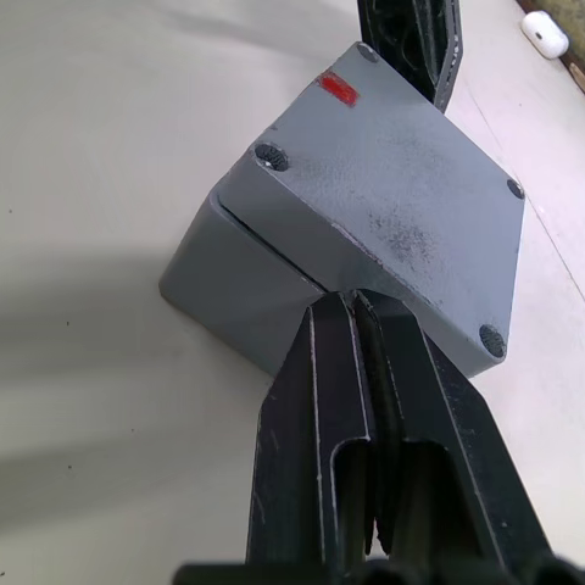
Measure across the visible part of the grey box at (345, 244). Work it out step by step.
Physical size ≈ 7.0 cm
Edge pixels: (245, 152), (482, 370)
Size in pixels = sqrt((482 - 245)^2 + (370 - 152)^2) = 322 px
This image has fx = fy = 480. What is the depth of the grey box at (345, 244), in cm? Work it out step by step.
Distance = focal length * physical size / size in pixels = 480 * 7.0 / 322 = 10.4 cm
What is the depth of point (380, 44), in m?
0.165
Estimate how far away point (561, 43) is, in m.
0.475
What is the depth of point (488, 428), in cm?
6.3
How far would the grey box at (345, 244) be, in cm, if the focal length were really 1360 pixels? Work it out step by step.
Distance = focal length * physical size / size in pixels = 1360 * 7.0 / 322 = 29.6 cm
